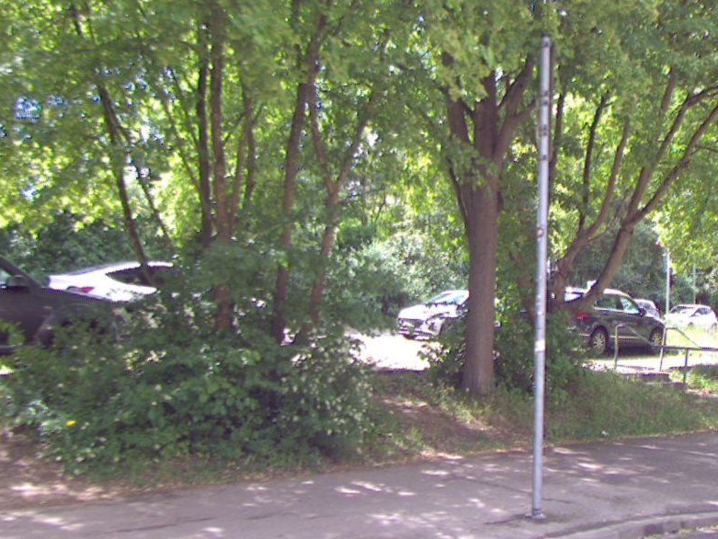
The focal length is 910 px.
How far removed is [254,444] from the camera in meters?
8.84

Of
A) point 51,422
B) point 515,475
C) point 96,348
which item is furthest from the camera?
point 96,348

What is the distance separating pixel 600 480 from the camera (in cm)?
840

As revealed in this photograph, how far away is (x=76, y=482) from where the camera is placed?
7568 millimetres

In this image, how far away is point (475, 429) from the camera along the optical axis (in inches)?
432

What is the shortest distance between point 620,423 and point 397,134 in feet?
20.0

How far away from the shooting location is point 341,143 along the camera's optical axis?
934 centimetres

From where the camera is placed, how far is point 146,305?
9.39 metres

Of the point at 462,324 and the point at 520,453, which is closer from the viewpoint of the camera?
the point at 520,453

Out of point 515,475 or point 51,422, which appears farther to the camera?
point 515,475

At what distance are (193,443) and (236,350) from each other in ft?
3.15

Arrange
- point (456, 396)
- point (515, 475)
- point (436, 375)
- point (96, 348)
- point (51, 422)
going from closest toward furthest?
point (51, 422) → point (515, 475) → point (96, 348) → point (456, 396) → point (436, 375)

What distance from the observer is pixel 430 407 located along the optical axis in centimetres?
1150

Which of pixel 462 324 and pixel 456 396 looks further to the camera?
pixel 462 324

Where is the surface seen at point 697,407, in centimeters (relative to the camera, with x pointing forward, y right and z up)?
(1384, 527, -207)

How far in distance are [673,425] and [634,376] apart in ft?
11.5

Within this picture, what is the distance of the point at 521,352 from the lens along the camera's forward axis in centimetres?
1250

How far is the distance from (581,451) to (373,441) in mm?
2384

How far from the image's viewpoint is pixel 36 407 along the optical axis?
852 centimetres

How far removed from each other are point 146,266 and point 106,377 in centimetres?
166

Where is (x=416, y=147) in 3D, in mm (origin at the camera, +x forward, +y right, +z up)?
(7833, 504, 993)

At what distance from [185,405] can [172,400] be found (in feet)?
0.50

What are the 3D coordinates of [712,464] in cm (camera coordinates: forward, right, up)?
(944, 377, -199)
